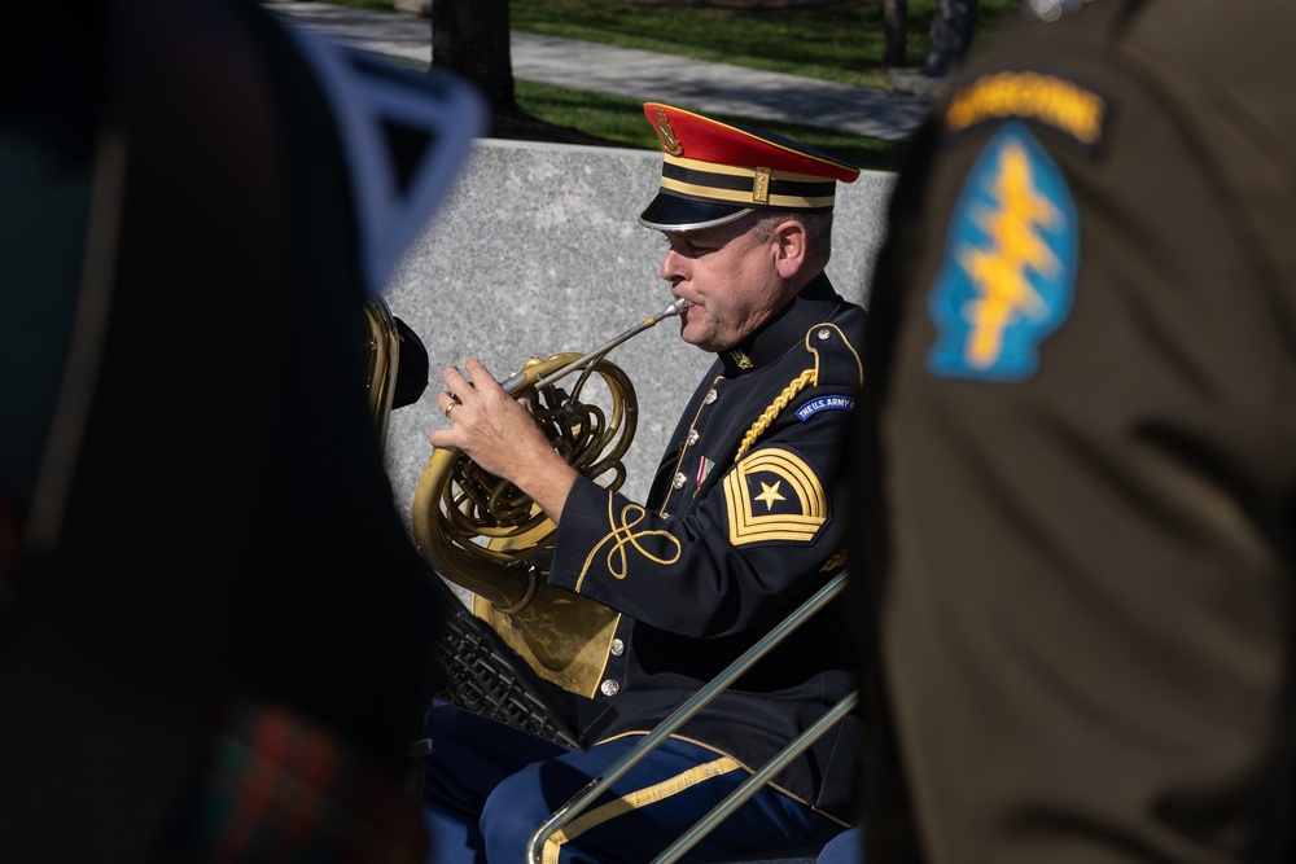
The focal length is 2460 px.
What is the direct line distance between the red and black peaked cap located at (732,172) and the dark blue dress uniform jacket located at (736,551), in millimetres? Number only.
597
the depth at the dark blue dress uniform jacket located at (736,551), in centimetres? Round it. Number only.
287
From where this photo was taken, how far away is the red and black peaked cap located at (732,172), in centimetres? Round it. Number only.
322
